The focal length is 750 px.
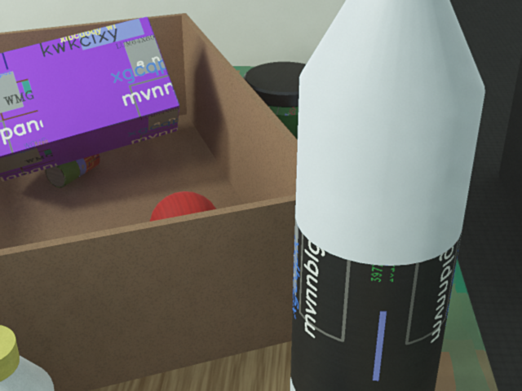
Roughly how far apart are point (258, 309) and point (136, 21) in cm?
31.8

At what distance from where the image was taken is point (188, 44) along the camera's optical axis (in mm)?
804

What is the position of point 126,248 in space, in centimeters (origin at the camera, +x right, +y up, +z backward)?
(-8.2, -3.3, -45.9)

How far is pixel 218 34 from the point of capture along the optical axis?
989 millimetres

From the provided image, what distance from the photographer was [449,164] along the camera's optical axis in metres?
0.345

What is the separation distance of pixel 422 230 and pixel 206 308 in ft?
0.635

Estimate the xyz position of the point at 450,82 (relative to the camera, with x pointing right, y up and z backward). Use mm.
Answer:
(83, 49, -330)

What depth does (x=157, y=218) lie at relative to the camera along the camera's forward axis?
58.8cm

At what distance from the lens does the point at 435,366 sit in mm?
425

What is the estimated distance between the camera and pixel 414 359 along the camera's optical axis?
404mm

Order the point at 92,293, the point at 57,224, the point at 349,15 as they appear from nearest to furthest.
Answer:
the point at 349,15, the point at 92,293, the point at 57,224

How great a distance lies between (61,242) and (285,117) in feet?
0.945

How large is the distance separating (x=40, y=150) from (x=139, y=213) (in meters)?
0.104

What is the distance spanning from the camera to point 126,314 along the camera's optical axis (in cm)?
48.3

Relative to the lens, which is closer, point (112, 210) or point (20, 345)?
point (20, 345)

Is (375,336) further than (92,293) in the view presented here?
No

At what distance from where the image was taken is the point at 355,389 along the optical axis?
1.348 feet

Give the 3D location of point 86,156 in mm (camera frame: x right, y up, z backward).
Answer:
(-167, 37, -717)

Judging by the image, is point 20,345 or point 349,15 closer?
point 349,15

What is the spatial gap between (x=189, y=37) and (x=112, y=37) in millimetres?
122

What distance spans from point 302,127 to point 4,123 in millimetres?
376

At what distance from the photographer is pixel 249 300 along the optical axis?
51.3 cm

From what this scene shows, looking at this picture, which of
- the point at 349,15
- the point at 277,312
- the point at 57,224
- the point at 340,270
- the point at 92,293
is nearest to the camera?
the point at 349,15
